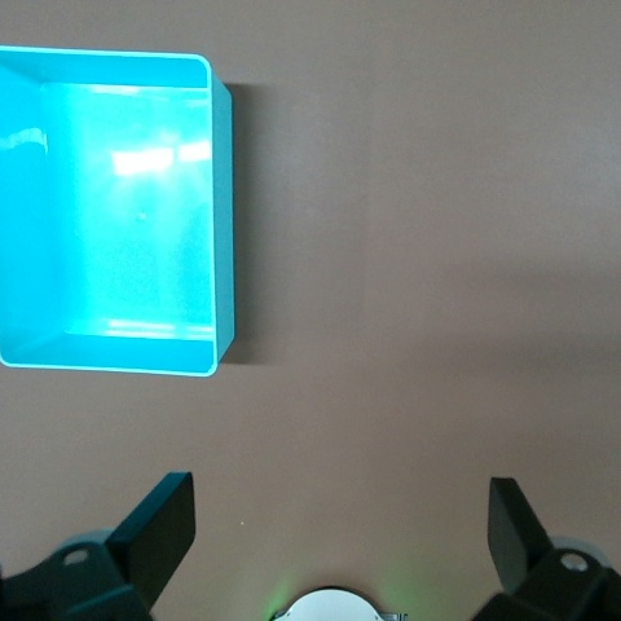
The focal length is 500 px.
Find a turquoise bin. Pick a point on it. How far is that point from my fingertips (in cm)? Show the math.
Where the fingertips would meet: at (342, 505), depth ≈ 16.4 cm
Turquoise bin: at (101, 149), depth ≈ 58.1 cm
Ahead = object depth - fingertip depth = 58.1 - 16.4 = 41.7 cm
Right of the fingertips ≈ -30.8 cm
Down from the fingertips ≈ -25.7 cm
Straight-line distance = √(ahead² + right² + down²) = √(41.7² + (-30.8)² + (-25.7)²) = 57.9 cm
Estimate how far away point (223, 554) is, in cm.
70.0
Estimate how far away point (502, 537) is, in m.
0.134
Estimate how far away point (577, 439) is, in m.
0.657
